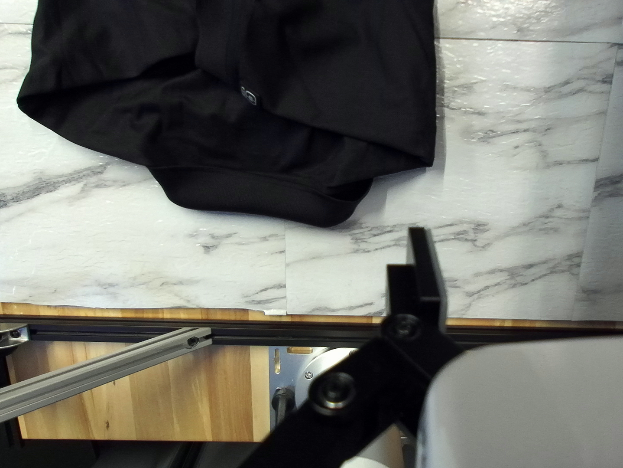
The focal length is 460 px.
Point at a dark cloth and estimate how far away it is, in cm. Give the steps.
Pixel: (263, 96)
Edge pixels: (25, 113), (435, 113)
Size in the image = 435 - 25 = 410 px
Real size: about 36.0 cm
Distance from the camera = focal length * real size / size in the image = 460 * 36.0 / 410 = 40.4 cm
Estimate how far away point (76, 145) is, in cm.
43.1
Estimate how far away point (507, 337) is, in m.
0.492
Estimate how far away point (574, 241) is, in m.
0.468
